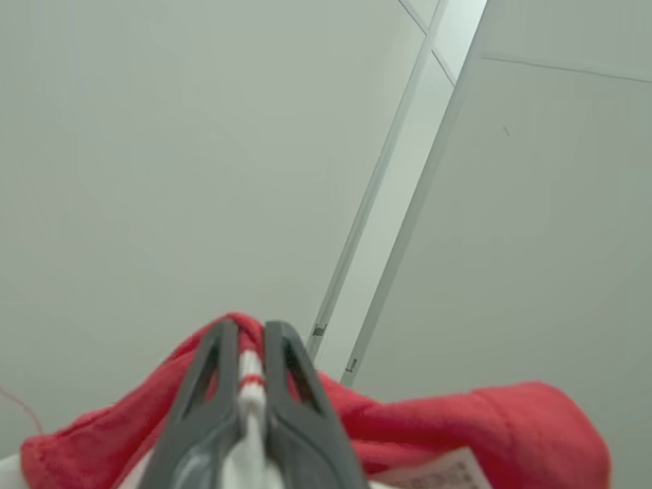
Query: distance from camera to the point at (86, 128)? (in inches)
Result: Roughly 26.9 inches.
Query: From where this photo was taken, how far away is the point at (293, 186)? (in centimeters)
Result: 109.4 centimeters.
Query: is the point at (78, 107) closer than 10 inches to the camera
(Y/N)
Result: N.
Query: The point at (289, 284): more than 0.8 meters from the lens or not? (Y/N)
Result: Y.
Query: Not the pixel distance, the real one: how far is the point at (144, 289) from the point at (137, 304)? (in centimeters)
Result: ~2.7 centimeters
